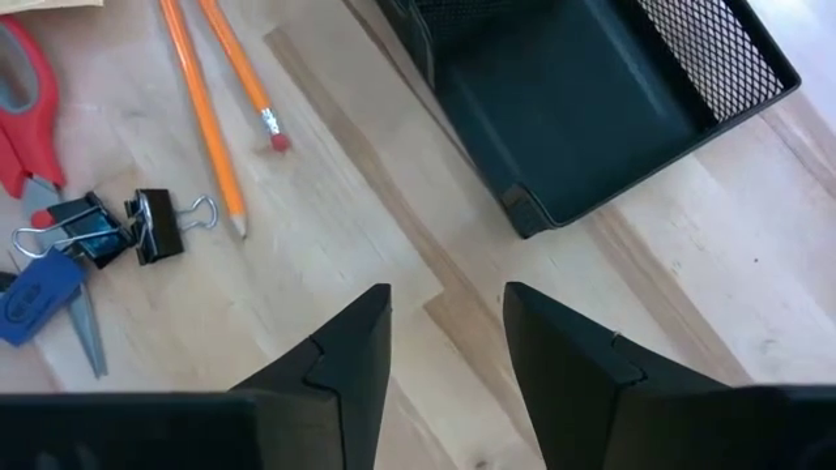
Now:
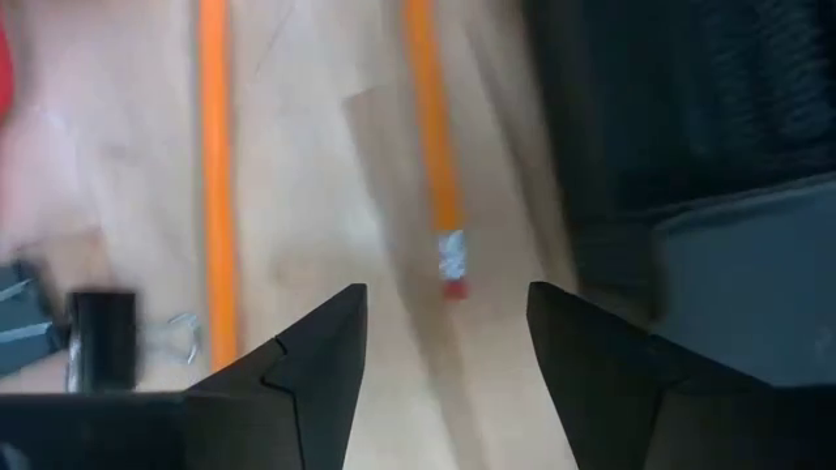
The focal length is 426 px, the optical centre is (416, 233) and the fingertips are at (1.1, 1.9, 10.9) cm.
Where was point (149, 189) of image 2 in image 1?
[160, 128]
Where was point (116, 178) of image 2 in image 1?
[137, 128]
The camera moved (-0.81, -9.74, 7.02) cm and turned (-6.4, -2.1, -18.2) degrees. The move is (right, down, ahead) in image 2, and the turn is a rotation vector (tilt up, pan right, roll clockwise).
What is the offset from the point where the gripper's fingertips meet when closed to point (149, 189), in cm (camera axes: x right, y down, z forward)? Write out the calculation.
In image 1: (160, 128)
Lens distortion: small
With the camera's turn undone = (160, 128) rotated by (6.4, 2.1, 18.2) degrees = (224, 4)
Disparity in y = 4 - 189 = -185 px
Pixels from centre = 4 - 233 = -229 px
Depth = (focal length × move down - pixels from centre × move ahead) / disparity = (426 × (-9.74) - (-229) × 7.02) / (-185) = (-4149.24 - (-1607.58)) / (-185) = -2541.66 / (-185) = 13.7 cm
Right of the camera = (x - centre x) × depth / focal length = (149 - 416) × 13.7 / 426 = -8.6 cm
Down from the camera = (y - centre y) × depth / focal length = (189 - 233) × 13.7 / 426 = -1.4 cm
From the fingertips = (right, down, depth) - fingertips = (-8.6, -1.4, 13.7) - (1.1, 1.9, 10.9) = (-9.7, -3.3, 2.8) cm
Between the fingers? no
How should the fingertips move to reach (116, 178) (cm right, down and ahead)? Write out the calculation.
In image 1: (137, 128)
Lens distortion: small
With the camera's turn undone = (137, 128) rotated by (6.4, 2.1, 18.2) degrees = (201, -3)
Disparity in y = -3 - 178 = -181 px
Pixels from centre = -3 - 233 = -236 px
Depth = (focal length × move down - pixels from centre × move ahead) / disparity = (426 × (-9.74) - (-236) × 7.02) / (-181) = (-4149.24 - (-1656.72)) / (-181) = -2492.52 / (-181) = 13.8 cm
Right of the camera = (x - centre x) × depth / focal length = (116 - 416) × 13.8 / 426 = -9.7 cm
Down from the camera = (y - centre y) × depth / focal length = (178 - 233) × 13.8 / 426 = -1.8 cm
From the fingertips = (right, down, depth) - fingertips = (-9.7, -1.8, 13.8) - (1.1, 1.9, 10.9) = (-10.8, -3.7, 2.9) cm
Between the fingers? no
